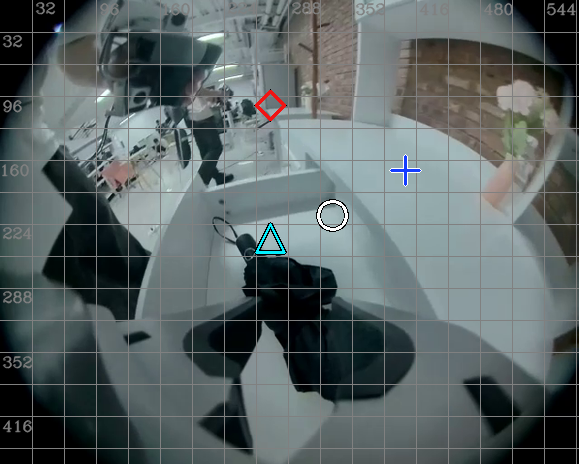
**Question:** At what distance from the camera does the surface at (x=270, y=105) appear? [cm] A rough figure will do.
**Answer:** 180 centimetres

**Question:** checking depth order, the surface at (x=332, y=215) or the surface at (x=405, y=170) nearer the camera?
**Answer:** the surface at (x=405, y=170)

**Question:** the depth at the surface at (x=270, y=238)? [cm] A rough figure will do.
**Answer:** 28 centimetres

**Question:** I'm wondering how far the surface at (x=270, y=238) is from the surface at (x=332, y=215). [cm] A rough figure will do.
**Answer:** 15 centimetres

